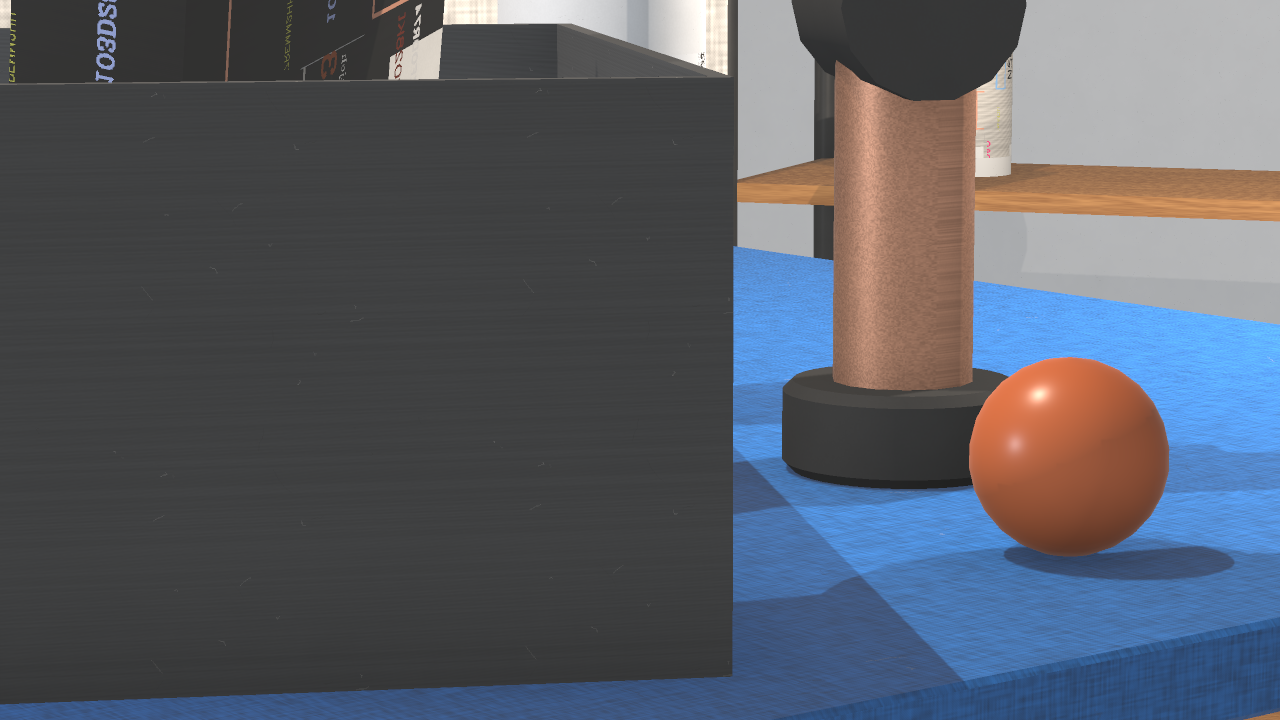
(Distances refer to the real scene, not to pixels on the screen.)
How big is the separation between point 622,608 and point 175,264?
15.8 cm

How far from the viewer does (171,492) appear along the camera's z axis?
0.85 metres

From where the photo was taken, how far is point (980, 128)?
2436 millimetres

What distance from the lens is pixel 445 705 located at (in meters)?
0.84

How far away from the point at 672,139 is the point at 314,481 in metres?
0.14

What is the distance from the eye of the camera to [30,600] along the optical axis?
0.84 metres

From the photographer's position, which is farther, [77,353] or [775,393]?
[775,393]

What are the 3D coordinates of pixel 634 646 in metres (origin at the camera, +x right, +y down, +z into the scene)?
(-0.002, 0.081, 0.871)

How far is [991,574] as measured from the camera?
100.8 centimetres

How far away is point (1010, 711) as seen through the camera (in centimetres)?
88.0

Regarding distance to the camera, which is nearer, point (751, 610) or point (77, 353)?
point (77, 353)

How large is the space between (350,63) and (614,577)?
26.7 cm

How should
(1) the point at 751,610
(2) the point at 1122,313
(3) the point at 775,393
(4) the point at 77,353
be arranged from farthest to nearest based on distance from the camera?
(2) the point at 1122,313
(3) the point at 775,393
(1) the point at 751,610
(4) the point at 77,353

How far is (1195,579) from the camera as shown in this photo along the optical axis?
100.0 cm

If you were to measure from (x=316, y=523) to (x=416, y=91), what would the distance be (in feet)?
0.40

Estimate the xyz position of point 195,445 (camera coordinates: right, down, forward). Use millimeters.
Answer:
(-122, 23, 845)

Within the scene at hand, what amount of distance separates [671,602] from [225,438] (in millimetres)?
134

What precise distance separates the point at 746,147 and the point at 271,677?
3.72 meters

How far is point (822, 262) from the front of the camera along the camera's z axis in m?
1.87

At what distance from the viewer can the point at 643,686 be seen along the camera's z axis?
34.07 inches

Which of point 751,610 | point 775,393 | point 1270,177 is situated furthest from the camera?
point 1270,177

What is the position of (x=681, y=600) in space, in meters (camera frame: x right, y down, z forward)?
(0.012, 0.068, 0.871)

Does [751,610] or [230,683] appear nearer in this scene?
[230,683]
